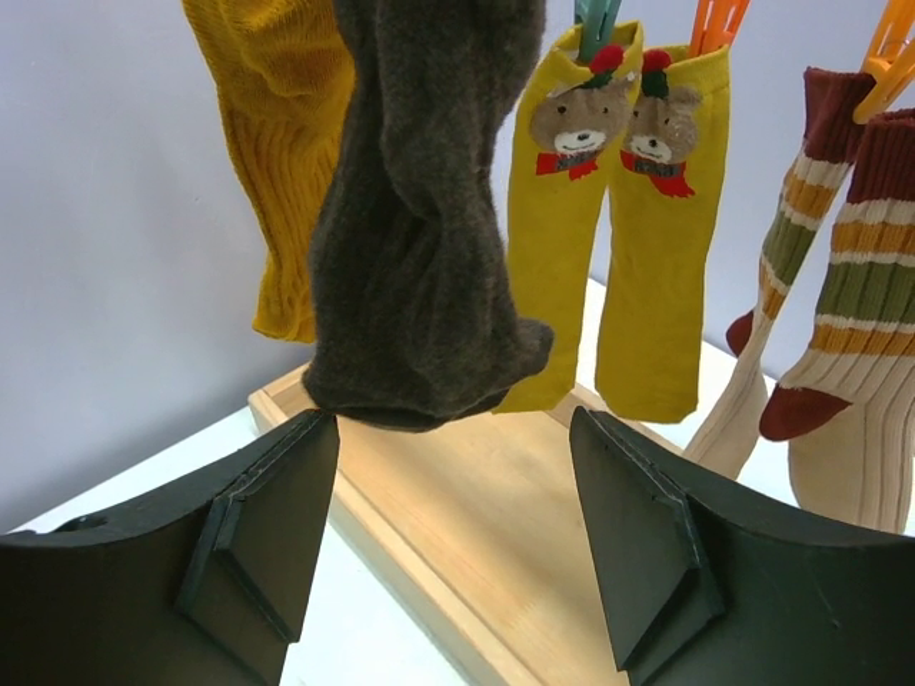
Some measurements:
Moving forward 31 centimeters along where it's aimed, does the hand stay short of the teal clip @ x=595, y=22?
(A) No
(B) Yes
Answer:
A
What's the fingertip-to-target distance if the target is the patterned sock @ x=722, y=443?
(A) 17 centimeters
(B) 30 centimeters
Answer:
B
In this wrist-cam shot, is the teal clip @ x=595, y=22 right of the fingers?
(A) Yes
(B) No
Answer:
A
